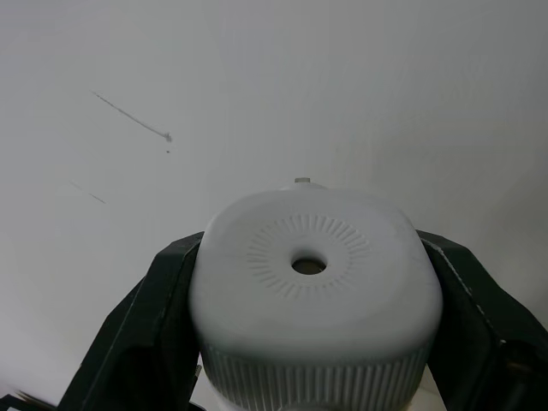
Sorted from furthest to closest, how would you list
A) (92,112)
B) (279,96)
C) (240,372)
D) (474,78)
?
(92,112) > (279,96) > (474,78) > (240,372)

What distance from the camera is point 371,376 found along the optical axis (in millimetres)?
62

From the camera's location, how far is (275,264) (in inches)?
2.97

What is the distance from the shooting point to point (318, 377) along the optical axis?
0.061 m

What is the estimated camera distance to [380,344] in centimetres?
6.1

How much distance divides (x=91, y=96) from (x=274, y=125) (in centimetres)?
11.7

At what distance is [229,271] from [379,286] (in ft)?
0.105

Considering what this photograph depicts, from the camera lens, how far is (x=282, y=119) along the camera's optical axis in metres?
0.176

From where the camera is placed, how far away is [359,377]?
6.2 centimetres

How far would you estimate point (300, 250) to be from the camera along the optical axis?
8.1 centimetres

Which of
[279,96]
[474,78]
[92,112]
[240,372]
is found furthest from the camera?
[92,112]

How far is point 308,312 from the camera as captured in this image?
65 millimetres

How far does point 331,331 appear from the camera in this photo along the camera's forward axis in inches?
2.43

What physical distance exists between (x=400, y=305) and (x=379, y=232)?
0.019 m

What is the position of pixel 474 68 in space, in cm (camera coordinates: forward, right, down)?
(13.6, 8.2, -5.6)

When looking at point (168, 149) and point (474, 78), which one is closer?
point (474, 78)

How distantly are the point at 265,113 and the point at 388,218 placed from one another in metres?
0.112

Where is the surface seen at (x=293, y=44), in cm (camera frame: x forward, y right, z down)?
(15.2, 0.9, -7.3)

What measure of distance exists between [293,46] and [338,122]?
0.138 ft

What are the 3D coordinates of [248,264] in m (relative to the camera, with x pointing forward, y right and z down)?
(0.075, -0.006, 0.013)

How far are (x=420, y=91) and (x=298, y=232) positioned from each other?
0.105 metres

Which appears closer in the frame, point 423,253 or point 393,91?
point 423,253

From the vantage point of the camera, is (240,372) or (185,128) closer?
(240,372)
